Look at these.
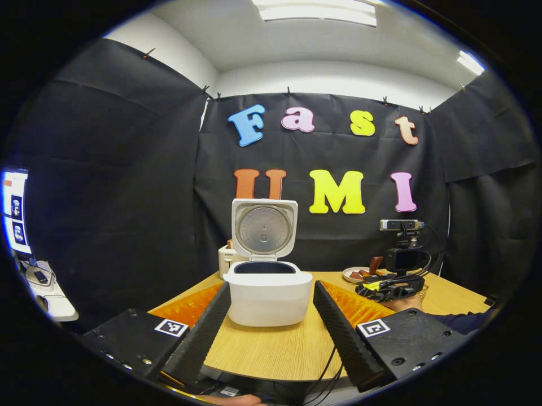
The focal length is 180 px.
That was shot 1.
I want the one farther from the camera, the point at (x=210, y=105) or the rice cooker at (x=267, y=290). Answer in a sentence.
The point at (x=210, y=105) is deeper.
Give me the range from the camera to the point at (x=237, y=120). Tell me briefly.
44.0 in or so.
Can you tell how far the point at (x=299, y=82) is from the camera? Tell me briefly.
Approximately 46.5 in.
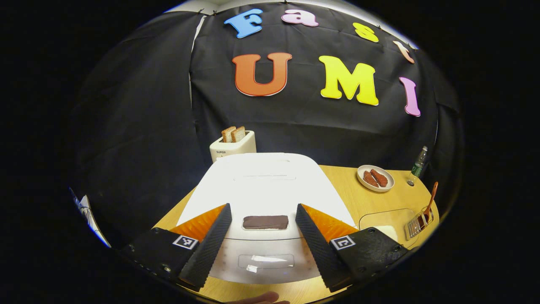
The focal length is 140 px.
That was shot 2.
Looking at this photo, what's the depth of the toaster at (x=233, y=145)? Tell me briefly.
About 17.1 in.
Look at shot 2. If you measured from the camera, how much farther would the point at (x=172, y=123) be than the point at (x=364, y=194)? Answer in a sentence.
It's 7.2 in deeper.
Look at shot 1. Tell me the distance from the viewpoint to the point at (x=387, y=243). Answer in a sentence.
It's roughly 35.3 in from the lens.
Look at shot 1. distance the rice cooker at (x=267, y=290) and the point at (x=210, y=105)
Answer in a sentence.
It's about 55.2 in.
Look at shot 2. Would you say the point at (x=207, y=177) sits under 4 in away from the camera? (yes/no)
no
